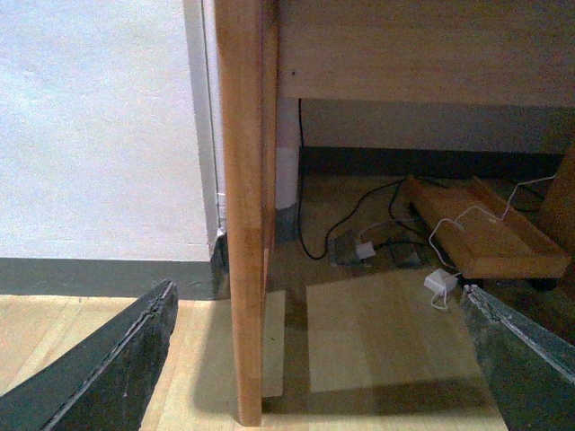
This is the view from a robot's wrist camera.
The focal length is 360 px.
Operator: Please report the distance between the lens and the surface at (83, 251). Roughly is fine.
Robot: About 736mm from the camera.
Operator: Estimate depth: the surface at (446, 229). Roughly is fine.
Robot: About 944mm from the camera.
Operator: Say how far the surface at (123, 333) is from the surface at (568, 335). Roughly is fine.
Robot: Roughly 996mm in a straight line.
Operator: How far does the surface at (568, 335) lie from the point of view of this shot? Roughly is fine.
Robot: That's 787mm.
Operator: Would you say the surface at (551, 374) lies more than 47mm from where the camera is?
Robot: Yes.
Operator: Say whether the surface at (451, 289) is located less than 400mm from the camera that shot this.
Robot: No.
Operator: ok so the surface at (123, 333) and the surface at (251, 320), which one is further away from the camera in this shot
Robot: The surface at (251, 320) is more distant.
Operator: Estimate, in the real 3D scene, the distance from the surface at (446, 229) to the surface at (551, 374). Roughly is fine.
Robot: My estimate is 946mm.
